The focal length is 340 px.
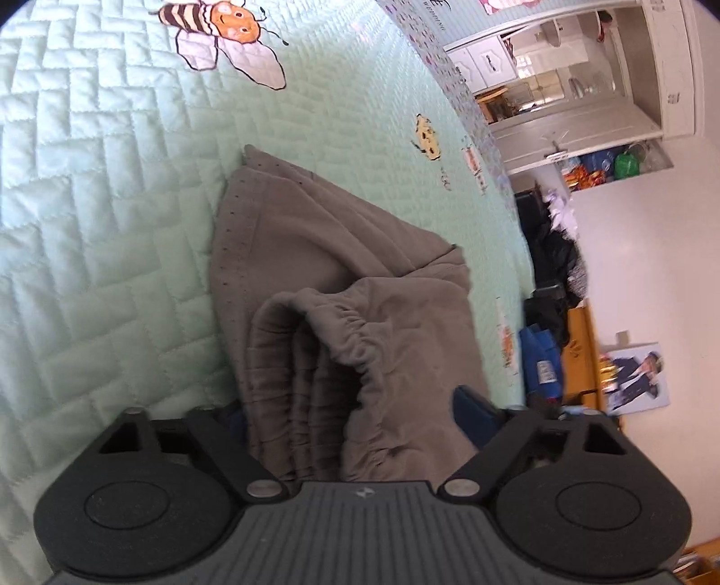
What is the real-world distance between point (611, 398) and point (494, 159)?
1.506m

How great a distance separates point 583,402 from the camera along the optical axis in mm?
1235

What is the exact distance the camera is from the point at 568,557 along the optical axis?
0.121 feet

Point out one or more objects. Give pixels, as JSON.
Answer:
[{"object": "patterned border strip", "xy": [441, 63]}]

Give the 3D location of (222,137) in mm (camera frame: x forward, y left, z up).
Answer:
(128, 64, 79)

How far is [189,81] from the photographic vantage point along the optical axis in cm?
11.4

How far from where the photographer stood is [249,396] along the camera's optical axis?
10.9cm

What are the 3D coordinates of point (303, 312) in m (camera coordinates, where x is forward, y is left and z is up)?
(0.117, 0.022, -0.001)

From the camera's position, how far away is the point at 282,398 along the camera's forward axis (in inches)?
4.70

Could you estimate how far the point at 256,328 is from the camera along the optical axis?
0.114 metres

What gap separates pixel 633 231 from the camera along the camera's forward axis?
5.912 ft

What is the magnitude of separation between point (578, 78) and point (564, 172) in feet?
5.576

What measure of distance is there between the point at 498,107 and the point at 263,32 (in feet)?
15.496

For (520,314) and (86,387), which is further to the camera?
(520,314)

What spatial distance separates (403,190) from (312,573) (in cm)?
28.3

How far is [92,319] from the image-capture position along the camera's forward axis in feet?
0.247

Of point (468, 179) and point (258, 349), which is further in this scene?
point (468, 179)

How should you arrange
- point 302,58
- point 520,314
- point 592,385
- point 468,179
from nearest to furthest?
point 302,58 → point 468,179 → point 520,314 → point 592,385
